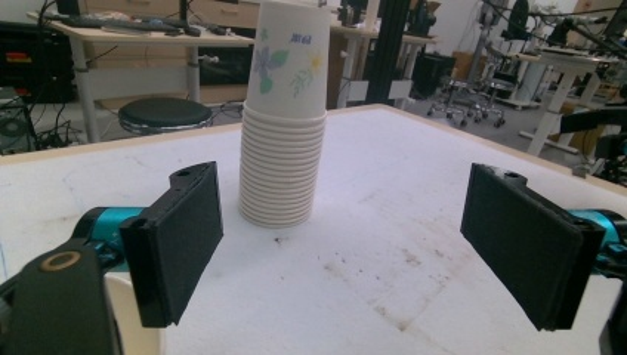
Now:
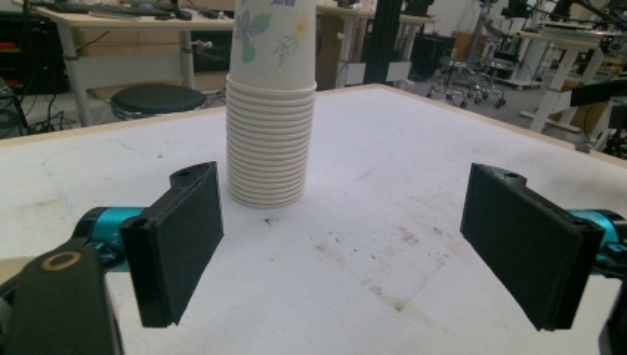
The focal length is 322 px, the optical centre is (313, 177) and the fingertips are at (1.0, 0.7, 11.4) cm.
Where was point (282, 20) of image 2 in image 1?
[298, 56]
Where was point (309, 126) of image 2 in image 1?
[319, 152]
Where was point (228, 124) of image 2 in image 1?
[243, 148]
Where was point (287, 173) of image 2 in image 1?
[297, 195]
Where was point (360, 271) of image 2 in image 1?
[365, 291]
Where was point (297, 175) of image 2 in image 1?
[306, 197]
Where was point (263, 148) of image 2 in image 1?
[276, 171]
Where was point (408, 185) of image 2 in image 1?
[411, 208]
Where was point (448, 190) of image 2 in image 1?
[449, 213]
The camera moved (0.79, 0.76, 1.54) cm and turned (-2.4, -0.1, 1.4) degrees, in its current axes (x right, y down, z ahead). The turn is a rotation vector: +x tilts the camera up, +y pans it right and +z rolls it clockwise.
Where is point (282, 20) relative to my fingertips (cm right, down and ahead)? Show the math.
Same point in image 1: (298, 56)
Lens distortion: small
With the camera's turn undone = (298, 56) rotated by (2.4, 0.1, -1.4) degrees = (295, 41)
Disparity in y = 41 − 20 = 21 px
Pixels from centre = 41 − 177 = -136 px
Depth = (focal length × move down − pixels from centre × move ahead) / disparity = (322 × 0.76 − (-136) × 1.54) / 21 = (244.72 − (-209.44)) / 21 = 454.16 / 21 = 21.6 cm
Right of the camera = (x − centre x) × depth / focal length = (282 − 313) × 21.6 / 322 = -2.1 cm
Down from the camera = (y − centre y) × depth / focal length = (20 − 177) × 21.6 / 322 = -10.5 cm
From the fingertips = (right, down, depth) − fingertips = (-2.1, -10.5, 21.6) − (1.0, 0.7, 11.4) = (-3.1, -11.2, 10.2) cm
Between the fingers? no
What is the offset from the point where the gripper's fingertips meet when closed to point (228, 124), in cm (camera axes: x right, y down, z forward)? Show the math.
Same point in image 1: (243, 148)
Lens distortion: small
With the camera's turn undone = (243, 148) rotated by (2.4, 0.1, -1.4) degrees = (242, 136)
Disparity in x = 242 − 228 = 14 px
Pixels from centre = 242 − 313 = -71 px
Depth = (focal length × move right − pixels from centre × move ahead) / disparity = (322 × 0.79 − (-71) × 1.54) / 14 = (254.38 − (-109.34)) / 14 = 363.72 / 14 = 26.0 cm
Right of the camera = (x − centre x) × depth / focal length = (228 − 313) × 26.0 / 322 = -6.9 cm
Down from the camera = (y − centre y) × depth / focal length = (124 − 177) × 26.0 / 322 = -4.3 cm
From the fingertips = (right, down, depth) − fingertips = (-6.9, -4.3, 26.0) − (1.0, 0.7, 11.4) = (-7.9, -5.0, 14.6) cm
Between the fingers? no
